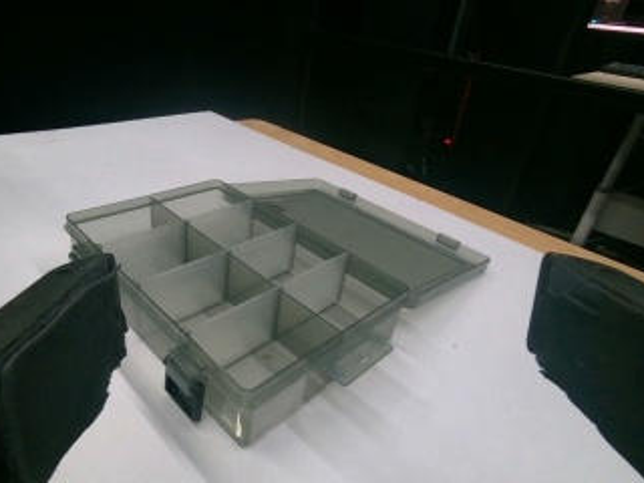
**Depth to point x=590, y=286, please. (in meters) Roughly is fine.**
0.08

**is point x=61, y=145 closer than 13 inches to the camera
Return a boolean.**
False

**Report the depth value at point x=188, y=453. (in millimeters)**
197

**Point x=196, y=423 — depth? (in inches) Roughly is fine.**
8

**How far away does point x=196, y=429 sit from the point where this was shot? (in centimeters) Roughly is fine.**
21

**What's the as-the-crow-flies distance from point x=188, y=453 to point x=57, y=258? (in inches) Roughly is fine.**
8

